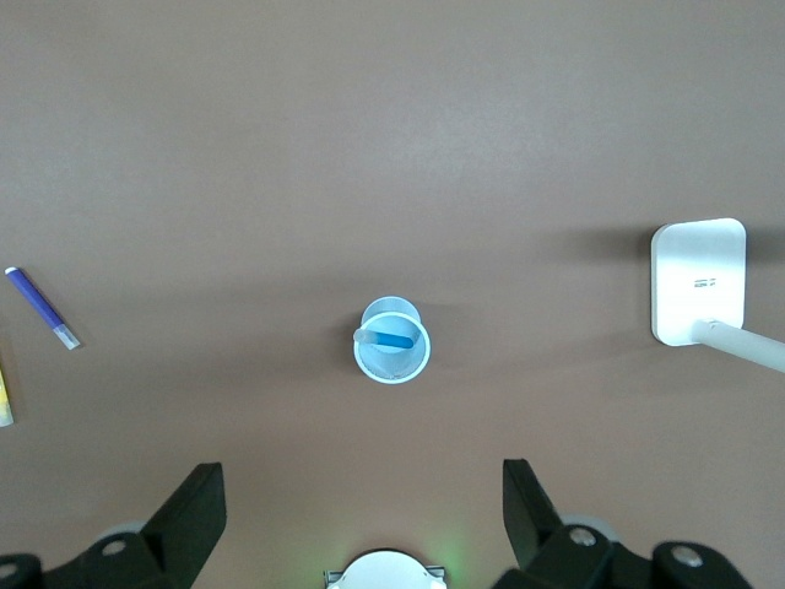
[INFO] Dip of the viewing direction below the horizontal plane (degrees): 78
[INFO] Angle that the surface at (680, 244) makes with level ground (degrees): 4
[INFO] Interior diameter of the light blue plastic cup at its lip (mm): 81
